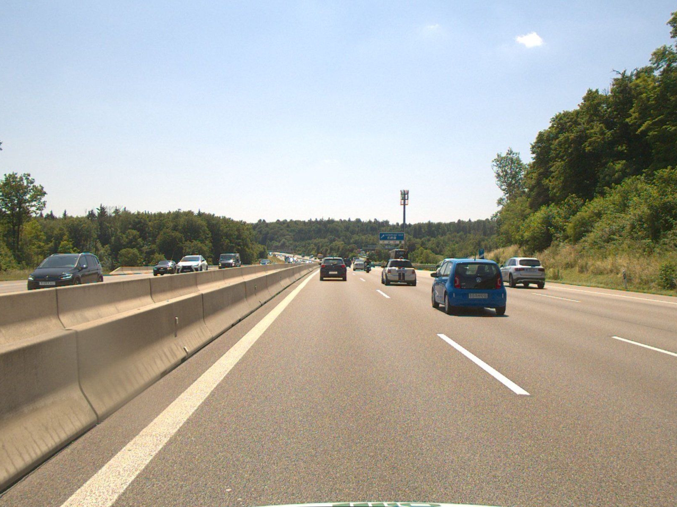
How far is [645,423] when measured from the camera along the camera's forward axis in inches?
248

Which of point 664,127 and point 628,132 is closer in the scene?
point 664,127

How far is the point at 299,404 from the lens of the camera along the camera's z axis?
6946 millimetres

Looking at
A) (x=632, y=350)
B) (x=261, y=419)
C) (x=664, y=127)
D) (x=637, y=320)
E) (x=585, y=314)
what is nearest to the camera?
(x=261, y=419)

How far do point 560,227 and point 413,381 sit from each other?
63288 millimetres

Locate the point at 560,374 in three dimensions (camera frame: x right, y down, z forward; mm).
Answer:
(2921, 1515, 8939)

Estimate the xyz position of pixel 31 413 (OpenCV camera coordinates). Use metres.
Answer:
(-2.26, 1.13, 5.08)

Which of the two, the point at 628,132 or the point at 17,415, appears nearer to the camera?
the point at 17,415

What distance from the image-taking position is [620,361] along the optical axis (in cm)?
1010

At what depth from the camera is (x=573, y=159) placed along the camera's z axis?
7087 cm

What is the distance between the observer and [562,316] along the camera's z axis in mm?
17919

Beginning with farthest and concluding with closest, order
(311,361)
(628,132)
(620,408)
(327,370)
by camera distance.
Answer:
(628,132) → (311,361) → (327,370) → (620,408)

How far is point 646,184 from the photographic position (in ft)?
181

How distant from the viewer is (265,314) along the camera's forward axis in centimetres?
1752

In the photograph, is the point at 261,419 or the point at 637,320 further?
the point at 637,320

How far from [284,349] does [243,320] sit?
5.12m

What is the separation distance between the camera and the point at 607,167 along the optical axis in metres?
67.5

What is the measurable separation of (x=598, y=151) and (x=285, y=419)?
69.5 meters

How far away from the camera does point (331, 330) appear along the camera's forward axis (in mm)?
13980

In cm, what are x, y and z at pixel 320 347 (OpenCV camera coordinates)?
(-31, 150, 1153)

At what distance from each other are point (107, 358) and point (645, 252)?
4384 centimetres

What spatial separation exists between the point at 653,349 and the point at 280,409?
7655 mm

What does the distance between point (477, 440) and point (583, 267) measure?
50457 mm
